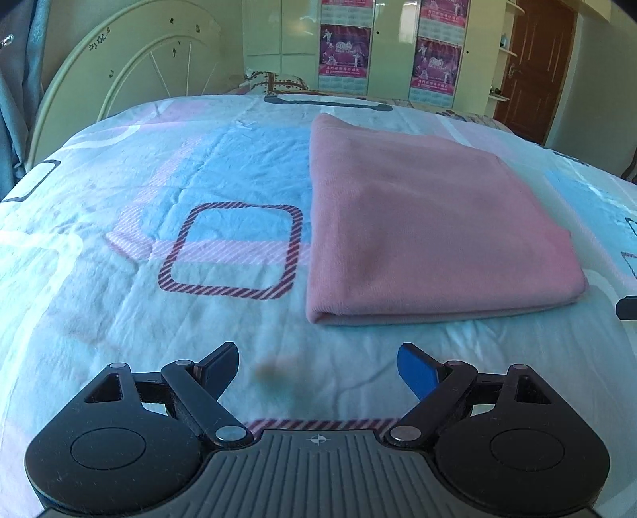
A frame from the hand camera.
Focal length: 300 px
What distance separates the cream arched headboard located at <131, 67> from the camera? Report lengths in mm. Digits only. -> 662
Is the patterned bedspread located at <159, 167> more in the foreground than the brown door located at <537, 67>? -> Yes
How far away does the pink garment located at <430, 222> sit from the point where this was shot? Report lengths in mm. Digits only. -> 207
Give me the range from the camera to point <548, 353>. Report lengths in mm. Digits only. -> 168
What distance separates point <513, 60> from the camera? Report lengths in mm. Digits only. -> 1883
Is point <444, 289> more distant from the camera than 120 mm? -> Yes
